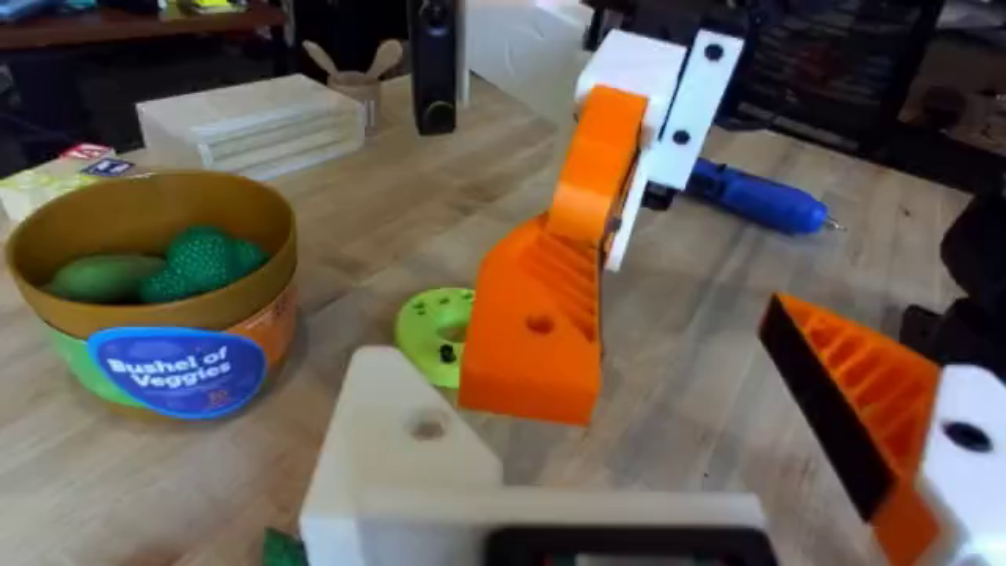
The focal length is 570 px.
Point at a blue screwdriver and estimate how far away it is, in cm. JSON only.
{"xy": [760, 198], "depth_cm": 60.9}
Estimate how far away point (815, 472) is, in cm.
36.3
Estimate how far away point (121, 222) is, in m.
0.36
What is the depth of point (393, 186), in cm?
60.4
